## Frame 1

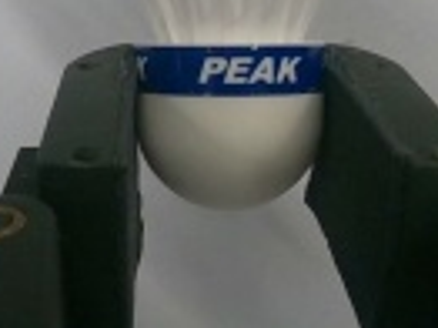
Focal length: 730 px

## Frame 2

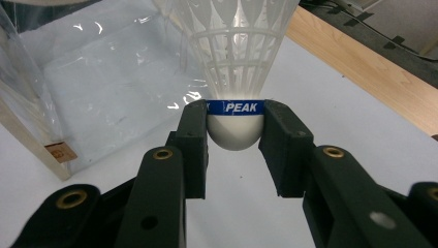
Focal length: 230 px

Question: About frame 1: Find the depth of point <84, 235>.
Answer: Approximately 3.0in.

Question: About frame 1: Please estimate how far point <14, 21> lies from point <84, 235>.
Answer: Approximately 3.3in.

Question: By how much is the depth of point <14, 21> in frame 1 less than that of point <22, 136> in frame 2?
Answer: 1.8in.

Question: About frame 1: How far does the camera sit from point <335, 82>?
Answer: Approximately 3.8in.

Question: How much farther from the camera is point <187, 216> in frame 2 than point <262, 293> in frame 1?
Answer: 3.8in.

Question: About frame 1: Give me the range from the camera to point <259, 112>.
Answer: Approximately 3.8in.

